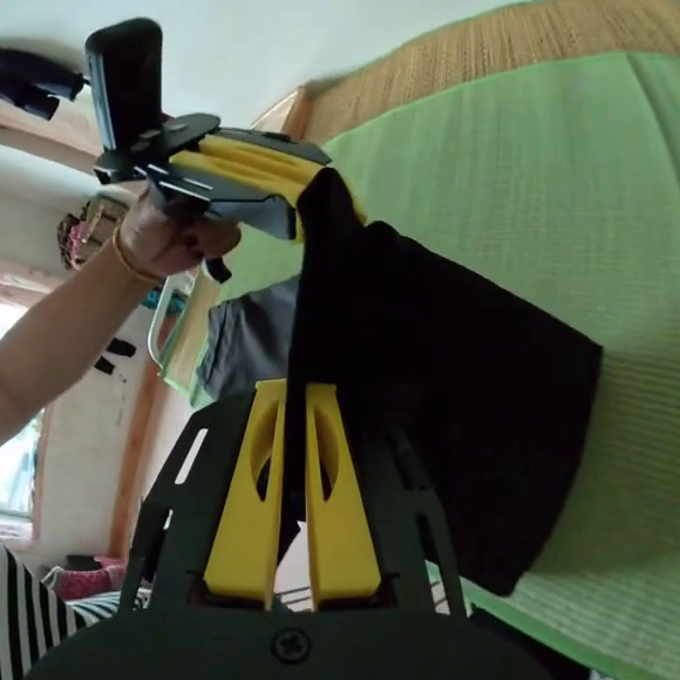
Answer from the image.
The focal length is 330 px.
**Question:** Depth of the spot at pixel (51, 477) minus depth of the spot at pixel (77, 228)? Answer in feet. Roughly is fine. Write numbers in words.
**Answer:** One foot

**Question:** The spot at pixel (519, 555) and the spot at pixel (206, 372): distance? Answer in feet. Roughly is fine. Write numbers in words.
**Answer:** Two feet

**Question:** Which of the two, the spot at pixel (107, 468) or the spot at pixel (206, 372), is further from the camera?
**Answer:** The spot at pixel (107, 468)

